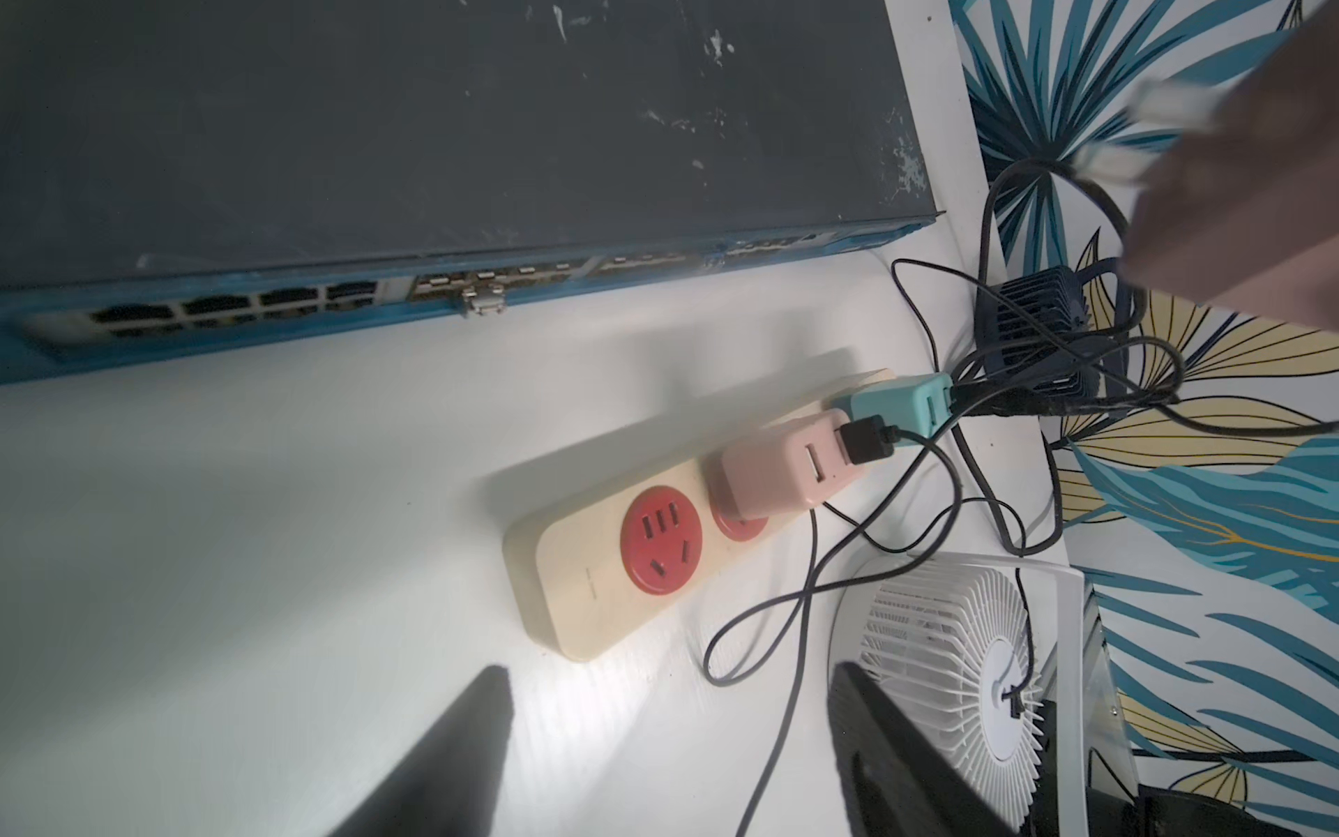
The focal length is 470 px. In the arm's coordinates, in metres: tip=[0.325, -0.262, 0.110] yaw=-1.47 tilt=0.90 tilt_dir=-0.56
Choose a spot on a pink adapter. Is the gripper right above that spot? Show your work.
Pink adapter: pixel (783, 464)
Spot straight below the gripper: (528, 620)
Gap right in the image ≈ 0.064 m
Gap up in the image ≈ 0.047 m
Image right, in the arm's axes = (cos(yaw), sin(yaw)) = (cos(-1.47), sin(-1.47)) = (0.101, -0.995)
Image up, in the arm's axes = (-sin(yaw), cos(yaw)) = (0.995, 0.101)
Move = gap right × image right + gap up × image up = 0.064 × (0.101, -0.995) + 0.047 × (0.995, 0.101) = (0.053, -0.059) m
Goal = tip + move = (0.325, -0.262) + (0.053, -0.059) = (0.378, -0.321) m
Distance to move = √(0.053² + (-0.059)²) = 0.079 m
Lined up (within 0.02 m)? 0.079 ≥ 0.02, so no
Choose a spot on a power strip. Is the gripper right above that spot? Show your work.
Power strip: pixel (572, 579)
Spot straight below the gripper: (528, 620)
Gap right in the image ≈ 0.010 m
Gap up in the image ≈ 0.012 m
Image right, in the arm's axes = (cos(yaw), sin(yaw)) = (cos(-1.47), sin(-1.47)) = (0.101, -0.995)
Image up, in the arm's axes = (-sin(yaw), cos(yaw)) = (0.995, 0.101)
Move = gap right × image right + gap up × image up = 0.010 × (0.101, -0.995) + 0.012 × (0.995, 0.101) = (0.013, -0.009) m
Goal = tip + move = (0.325, -0.262) + (0.013, -0.009) = (0.338, -0.271) m
Distance to move = √(0.013² + (-0.009)²) = 0.016 m
Lined up (within 0.02 m)? 0.016 < 0.02, so yes
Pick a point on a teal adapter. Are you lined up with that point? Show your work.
Teal adapter: pixel (898, 402)
Spot straight below the gripper: (528, 620)
Gap right in the image ≈ 0.146 m
Gap up in the image ≈ 0.078 m
Image right, in the arm's axes = (cos(yaw), sin(yaw)) = (cos(-1.47), sin(-1.47)) = (0.101, -0.995)
Image up, in the arm's axes = (-sin(yaw), cos(yaw)) = (0.995, 0.101)
Move = gap right × image right + gap up × image up = 0.146 × (0.101, -0.995) + 0.078 × (0.995, 0.101) = (0.092, -0.137) m
Goal = tip + move = (0.325, -0.262) + (0.092, -0.137) = (0.417, -0.399) m
Distance to move = √(0.092² + (-0.137)²) = 0.165 m
Lined up (within 0.02 m)? 0.165 ≥ 0.02, so no
